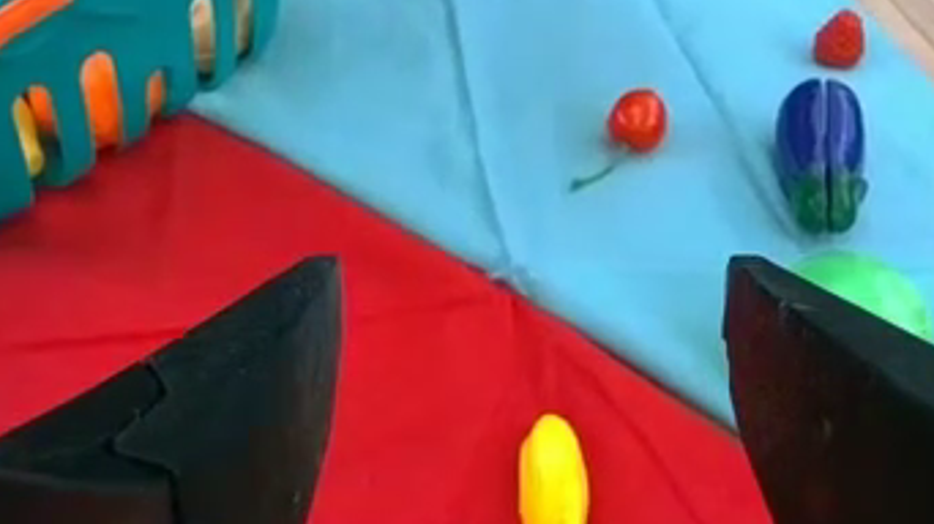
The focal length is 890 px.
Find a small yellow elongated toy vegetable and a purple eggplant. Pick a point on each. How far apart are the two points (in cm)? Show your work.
Small yellow elongated toy vegetable: pixel (550, 459), depth ≈ 23.4 cm
Purple eggplant: pixel (817, 135), depth ≈ 33.6 cm
Difference across the image ≈ 14.2 cm
Depth difference = 33.6 - 23.4 = 10.2 cm
Total distance = √(difference across the image² + depth difference²) = √(14.2² + 10.2²) = 17.5 cm
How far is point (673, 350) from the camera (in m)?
0.28
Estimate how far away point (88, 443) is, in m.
0.06
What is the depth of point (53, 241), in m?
0.31
